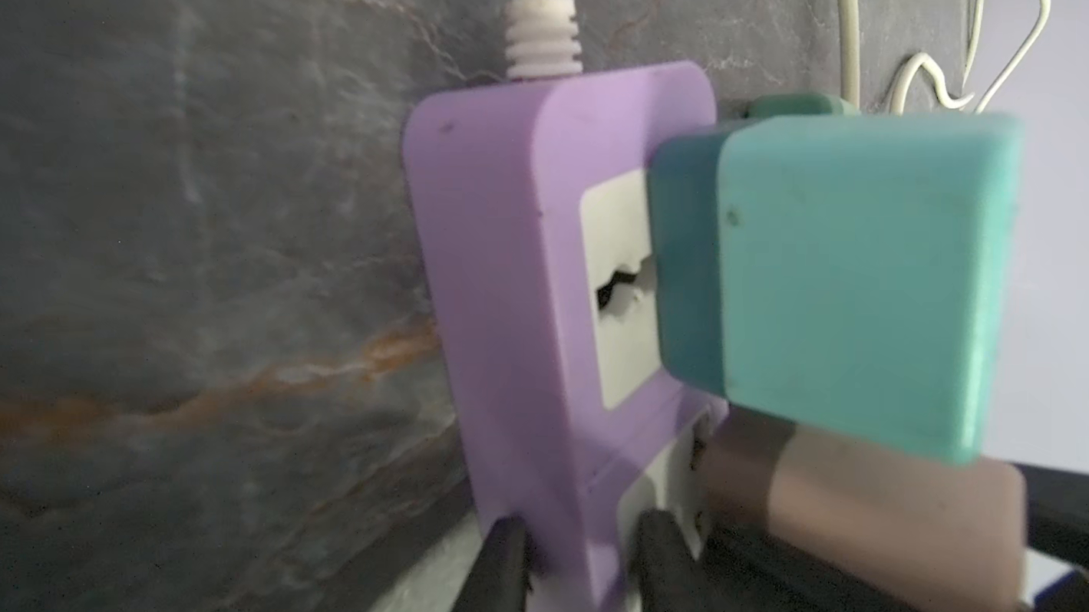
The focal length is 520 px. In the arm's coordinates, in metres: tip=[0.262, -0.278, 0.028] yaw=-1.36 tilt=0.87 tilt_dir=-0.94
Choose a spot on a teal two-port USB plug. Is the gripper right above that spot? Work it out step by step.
Teal two-port USB plug: at (853, 277)
Where the gripper would land: (565, 550)
Gap right in the image: about 0.008 m
Gap up in the image: about 0.051 m
Image right, in the arm's axes = (cos(yaw), sin(yaw)) = (cos(-1.36), sin(-1.36)) = (0.209, -0.978)
Image up, in the arm's axes = (-sin(yaw), cos(yaw)) = (0.978, 0.209)
Move = gap right * image right + gap up * image up = 0.008 * (0.209, -0.978) + 0.051 * (0.978, 0.209) = (0.052, 0.003) m
Goal = tip + move = (0.262, -0.278) + (0.052, 0.003) = (0.314, -0.275) m
Length of the move = sqrt(0.052^2 + 0.003^2) = 0.052 m
Lined up (within 0.02 m)? 0.052 >= 0.02, so no
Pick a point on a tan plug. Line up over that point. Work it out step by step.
Tan plug: at (883, 517)
Where the gripper would land: (565, 550)
Gap right in the image: about 0.020 m
Gap up in the image: about 0.017 m
Image right, in the arm's axes = (cos(yaw), sin(yaw)) = (cos(-1.36), sin(-1.36)) = (0.209, -0.978)
Image up, in the arm's axes = (-sin(yaw), cos(yaw)) = (0.978, 0.209)
Move = gap right * image right + gap up * image up = 0.020 * (0.209, -0.978) + 0.017 * (0.978, 0.209) = (0.021, -0.016) m
Goal = tip + move = (0.262, -0.278) + (0.021, -0.016) = (0.283, -0.294) m
Length of the move = sqrt(0.021^2 + (-0.016)^2) = 0.026 m
Lined up to begin with (within 0.02 m)? 0.026 >= 0.02, so no
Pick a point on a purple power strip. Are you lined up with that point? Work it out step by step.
Purple power strip: at (509, 277)
Where the gripper would land: (565, 550)
Gap right in the image: about -0.014 m
Gap up in the image: about 0.050 m
Image right, in the arm's axes = (cos(yaw), sin(yaw)) = (cos(-1.36), sin(-1.36)) = (0.209, -0.978)
Image up, in the arm's axes = (-sin(yaw), cos(yaw)) = (0.978, 0.209)
Move = gap right * image right + gap up * image up = -0.014 * (0.209, -0.978) + 0.050 * (0.978, 0.209) = (0.046, 0.024) m
Goal = tip + move = (0.262, -0.278) + (0.046, 0.024) = (0.308, -0.254) m
Length of the move = sqrt(0.046^2 + 0.024^2) = 0.052 m
Lined up (within 0.02 m)? 0.052 >= 0.02, so no
